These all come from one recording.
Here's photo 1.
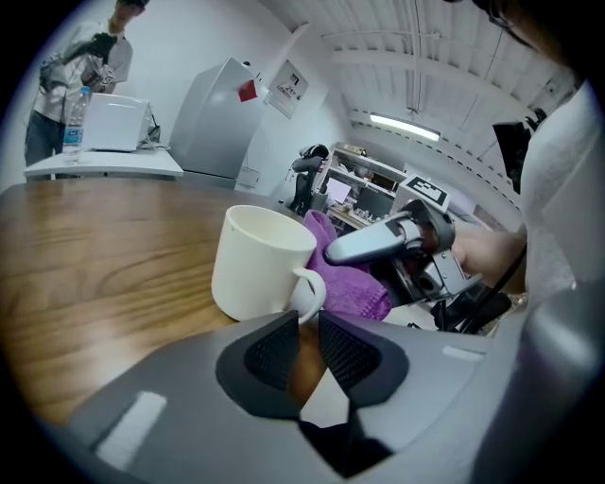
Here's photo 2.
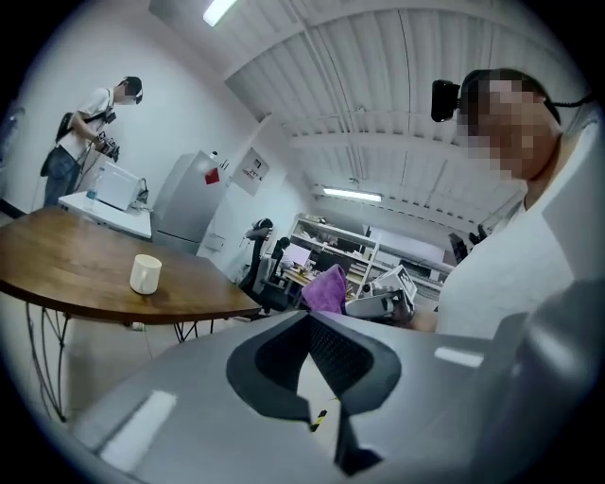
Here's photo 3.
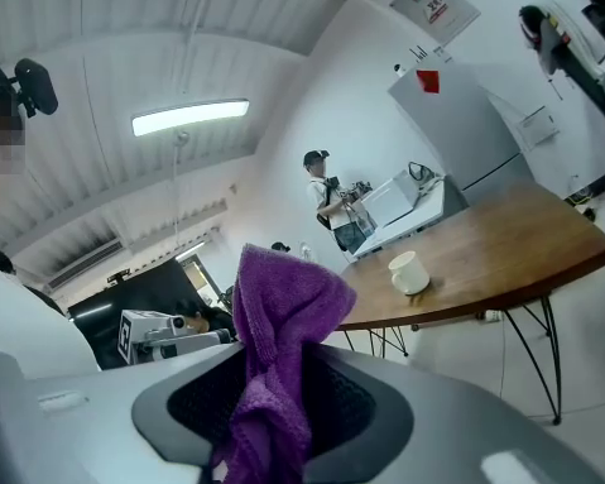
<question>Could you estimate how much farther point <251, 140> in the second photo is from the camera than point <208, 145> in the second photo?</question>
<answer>Point <251, 140> in the second photo sits 1.2 feet further back.</answer>
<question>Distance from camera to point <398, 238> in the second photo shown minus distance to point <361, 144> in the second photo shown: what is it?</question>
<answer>Approximately 5.0 feet.</answer>
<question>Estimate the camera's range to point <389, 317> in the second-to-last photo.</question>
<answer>I'd say 0.7 feet.</answer>
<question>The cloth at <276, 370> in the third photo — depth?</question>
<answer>The camera is 0.3 feet from the cloth at <276, 370> in the third photo.</answer>
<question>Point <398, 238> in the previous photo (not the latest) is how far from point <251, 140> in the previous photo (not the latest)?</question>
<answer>They're about 12.9 feet apart.</answer>
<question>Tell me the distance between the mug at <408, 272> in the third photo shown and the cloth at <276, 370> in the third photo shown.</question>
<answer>~1.6 feet</answer>
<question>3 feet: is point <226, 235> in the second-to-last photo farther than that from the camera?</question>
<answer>yes</answer>
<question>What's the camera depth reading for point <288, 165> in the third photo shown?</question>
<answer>It's roughly 9.7 feet from the lens.</answer>
